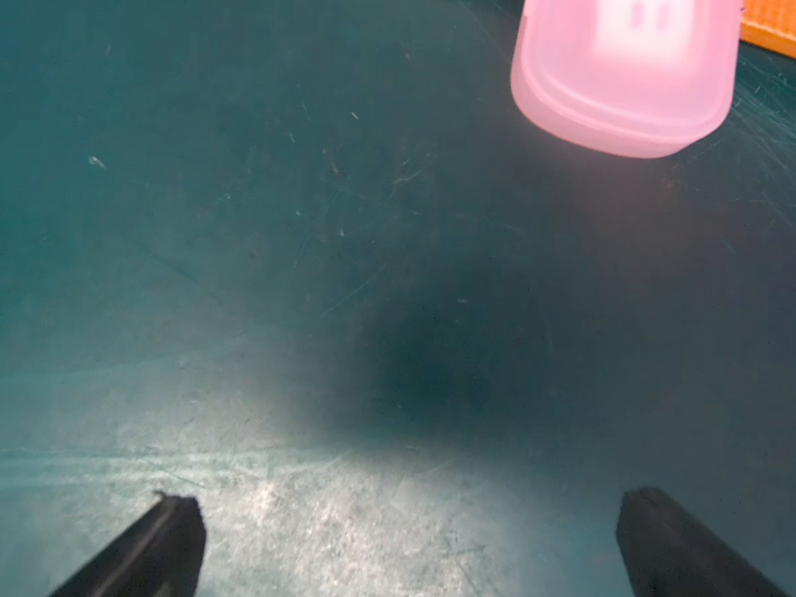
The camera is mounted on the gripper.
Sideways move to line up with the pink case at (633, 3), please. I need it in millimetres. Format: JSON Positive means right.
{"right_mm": 82}
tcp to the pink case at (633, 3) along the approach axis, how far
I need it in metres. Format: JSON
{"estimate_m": 0.12}
